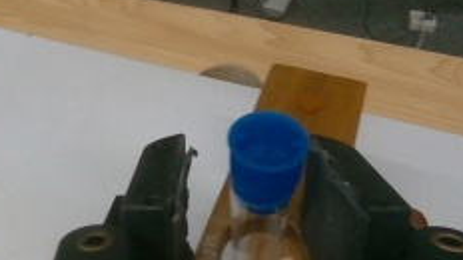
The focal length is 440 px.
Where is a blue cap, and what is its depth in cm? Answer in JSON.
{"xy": [266, 137], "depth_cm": 7.8}
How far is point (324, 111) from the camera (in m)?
0.147
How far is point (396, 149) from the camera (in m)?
0.241
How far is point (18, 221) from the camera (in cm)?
22.5
